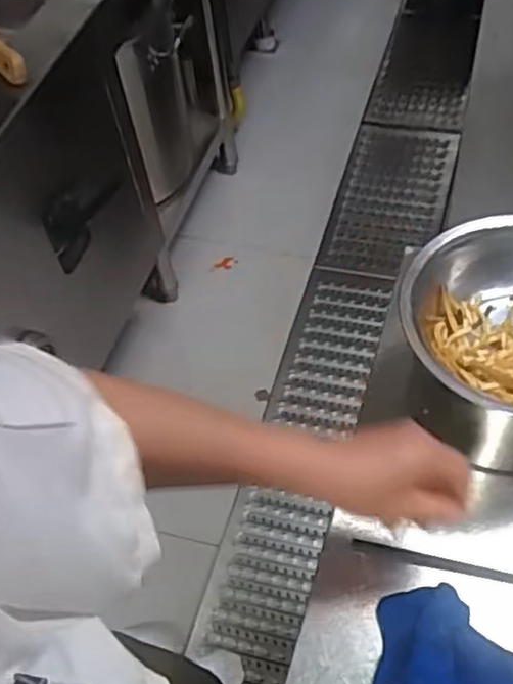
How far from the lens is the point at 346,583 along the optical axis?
53.6 centimetres

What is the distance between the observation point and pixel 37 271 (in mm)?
1692

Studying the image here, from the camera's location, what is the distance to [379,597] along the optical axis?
515 millimetres

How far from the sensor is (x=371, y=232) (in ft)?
6.432

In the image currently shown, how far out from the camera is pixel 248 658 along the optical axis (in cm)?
127.2

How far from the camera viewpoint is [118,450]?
1.229 ft

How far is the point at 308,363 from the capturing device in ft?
5.611

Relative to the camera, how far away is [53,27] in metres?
1.118

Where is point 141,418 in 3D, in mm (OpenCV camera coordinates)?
(-67, 49, 417)

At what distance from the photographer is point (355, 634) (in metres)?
0.500
